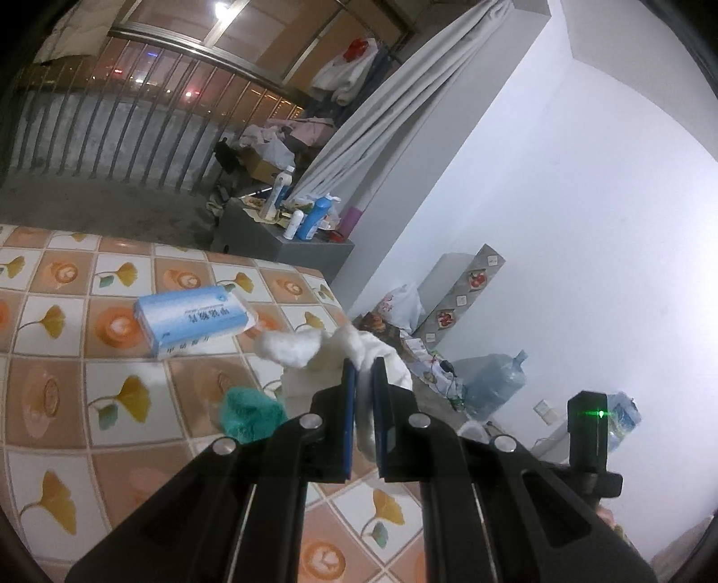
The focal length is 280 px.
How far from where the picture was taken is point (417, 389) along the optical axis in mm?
1330

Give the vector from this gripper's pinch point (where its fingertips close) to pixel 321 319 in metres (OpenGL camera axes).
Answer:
(-0.063, 0.003, -0.341)

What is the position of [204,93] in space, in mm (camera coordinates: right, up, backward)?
(-1063, 1439, -1261)

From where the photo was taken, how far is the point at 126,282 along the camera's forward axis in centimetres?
26.2

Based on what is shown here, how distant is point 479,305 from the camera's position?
5.072ft

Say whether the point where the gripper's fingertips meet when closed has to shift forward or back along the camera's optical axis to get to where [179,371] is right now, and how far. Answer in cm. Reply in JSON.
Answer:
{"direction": "forward", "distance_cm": 10.3}

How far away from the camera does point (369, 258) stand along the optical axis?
4.532ft

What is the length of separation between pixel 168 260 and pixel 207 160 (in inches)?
72.00

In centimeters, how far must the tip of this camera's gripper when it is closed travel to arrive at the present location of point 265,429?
13.2

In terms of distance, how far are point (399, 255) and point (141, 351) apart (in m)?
1.300

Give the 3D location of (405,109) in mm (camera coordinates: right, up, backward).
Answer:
(236, 968, -1130)

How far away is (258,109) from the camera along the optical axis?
1.584 metres

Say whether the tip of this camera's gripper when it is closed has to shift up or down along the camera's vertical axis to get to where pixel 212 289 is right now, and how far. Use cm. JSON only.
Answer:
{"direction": "up", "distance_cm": 5.0}

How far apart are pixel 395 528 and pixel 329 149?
1.398m

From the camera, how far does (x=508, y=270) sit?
1.452m

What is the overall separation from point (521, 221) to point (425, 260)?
0.660 metres

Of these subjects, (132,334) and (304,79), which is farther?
(304,79)

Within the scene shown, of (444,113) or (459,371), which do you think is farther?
(459,371)

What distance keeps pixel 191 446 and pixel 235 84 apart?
2158mm

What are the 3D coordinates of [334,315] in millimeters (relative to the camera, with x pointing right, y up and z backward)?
(-45, -25, -511)

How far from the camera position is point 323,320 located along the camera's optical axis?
1.553 ft

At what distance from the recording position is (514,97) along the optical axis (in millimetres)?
1008

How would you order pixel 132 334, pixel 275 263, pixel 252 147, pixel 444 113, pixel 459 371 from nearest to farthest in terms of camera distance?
pixel 132 334 < pixel 275 263 < pixel 444 113 < pixel 252 147 < pixel 459 371

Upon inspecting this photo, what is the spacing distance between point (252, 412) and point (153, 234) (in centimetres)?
138.2

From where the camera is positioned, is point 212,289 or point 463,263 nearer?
point 212,289

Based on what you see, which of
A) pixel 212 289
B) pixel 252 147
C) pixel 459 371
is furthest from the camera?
pixel 459 371

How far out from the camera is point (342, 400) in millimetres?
85
